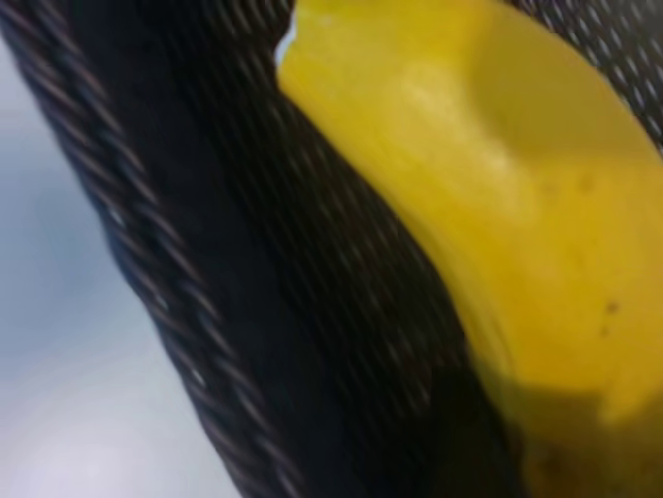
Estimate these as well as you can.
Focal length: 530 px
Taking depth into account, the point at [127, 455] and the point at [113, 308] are 0.062 m apart.
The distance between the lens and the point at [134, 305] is 0.238 m.
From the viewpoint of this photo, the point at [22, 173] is 0.241 m away.
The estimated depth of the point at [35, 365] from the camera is 0.229 m.
